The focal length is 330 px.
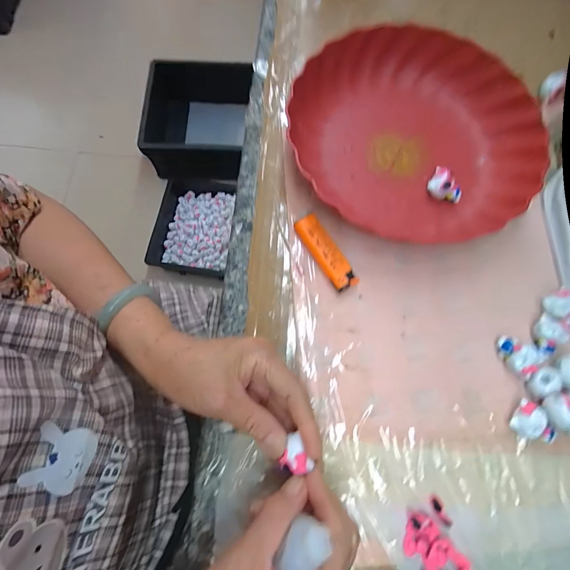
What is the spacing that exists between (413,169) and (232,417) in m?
0.302

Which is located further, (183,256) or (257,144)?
(183,256)

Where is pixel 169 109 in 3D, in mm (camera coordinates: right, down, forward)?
(-539, -820, 1518)

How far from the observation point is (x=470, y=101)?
0.364 m

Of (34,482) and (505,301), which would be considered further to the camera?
(505,301)

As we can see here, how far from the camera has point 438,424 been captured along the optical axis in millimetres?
275

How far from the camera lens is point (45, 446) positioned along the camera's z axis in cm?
17.2

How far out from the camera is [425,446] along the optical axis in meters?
0.269

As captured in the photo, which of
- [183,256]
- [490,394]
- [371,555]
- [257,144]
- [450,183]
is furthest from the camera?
[183,256]

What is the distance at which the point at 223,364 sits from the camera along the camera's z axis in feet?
0.744

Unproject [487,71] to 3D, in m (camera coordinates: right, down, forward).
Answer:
(0.218, -0.229, 0.350)

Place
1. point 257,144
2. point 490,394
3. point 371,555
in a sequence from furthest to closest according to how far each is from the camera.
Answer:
point 257,144
point 490,394
point 371,555

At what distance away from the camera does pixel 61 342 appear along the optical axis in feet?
0.632

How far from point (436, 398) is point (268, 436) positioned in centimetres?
15.2

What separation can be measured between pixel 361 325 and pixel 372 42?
0.302m

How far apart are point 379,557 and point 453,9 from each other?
2.128 ft

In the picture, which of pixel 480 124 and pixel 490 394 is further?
pixel 480 124

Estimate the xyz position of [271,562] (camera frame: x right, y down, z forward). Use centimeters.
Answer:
(-0.8, 15.9, 18.6)

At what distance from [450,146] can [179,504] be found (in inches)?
17.88

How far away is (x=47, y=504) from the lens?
0.167 meters

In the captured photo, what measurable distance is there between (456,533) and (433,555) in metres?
0.024

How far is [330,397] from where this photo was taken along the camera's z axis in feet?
0.916

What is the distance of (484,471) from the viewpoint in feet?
0.869
